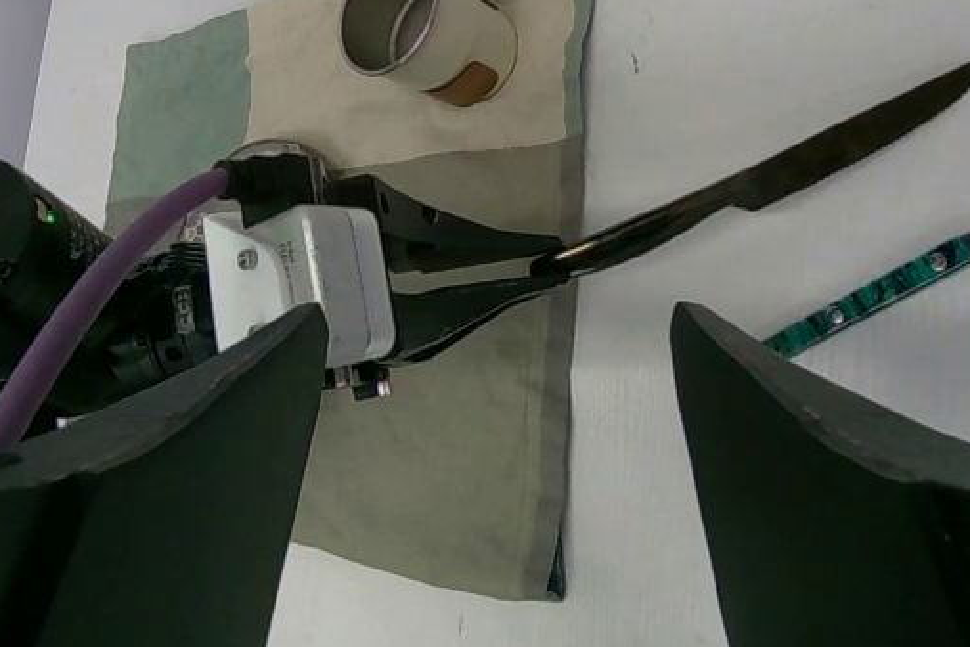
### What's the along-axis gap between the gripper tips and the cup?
31.3 cm

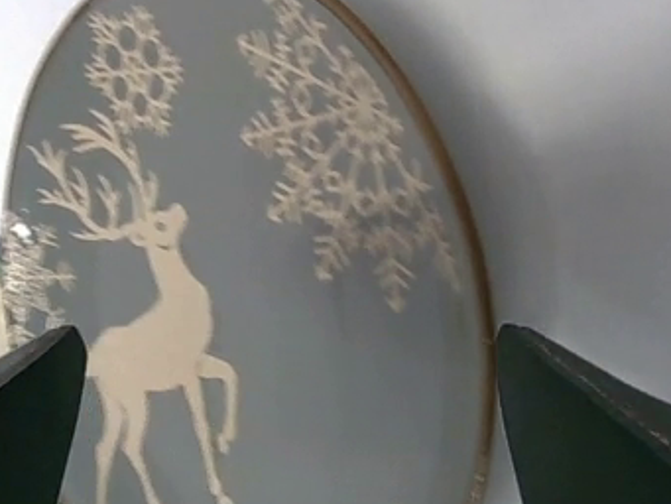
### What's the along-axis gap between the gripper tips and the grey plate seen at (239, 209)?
7.3 cm

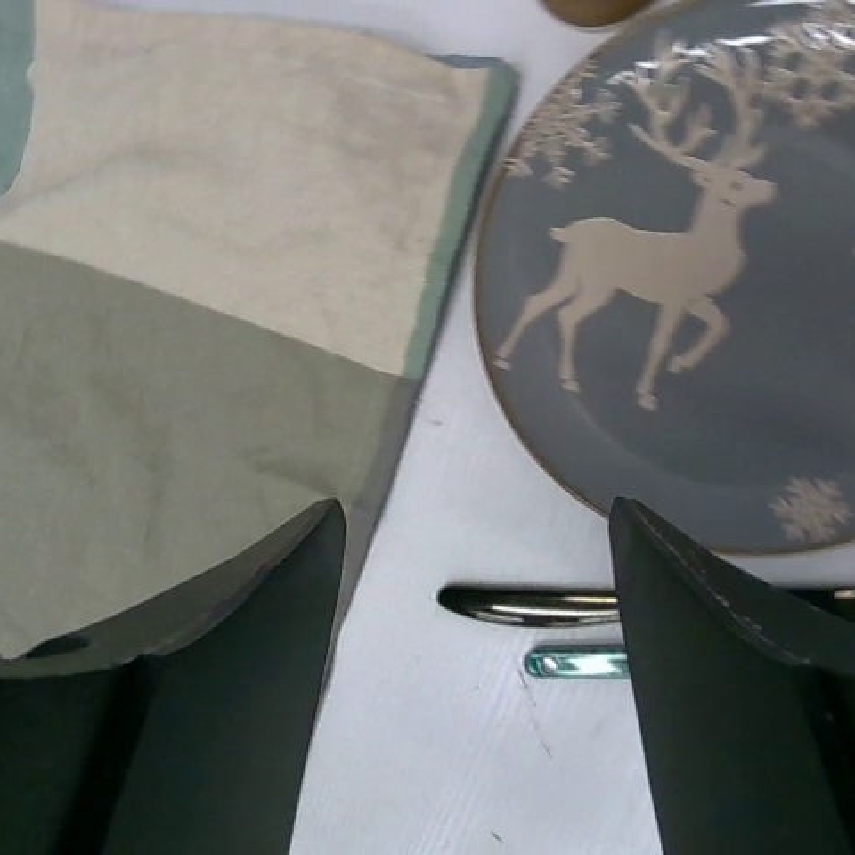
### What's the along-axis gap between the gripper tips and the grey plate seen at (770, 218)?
15.3 cm

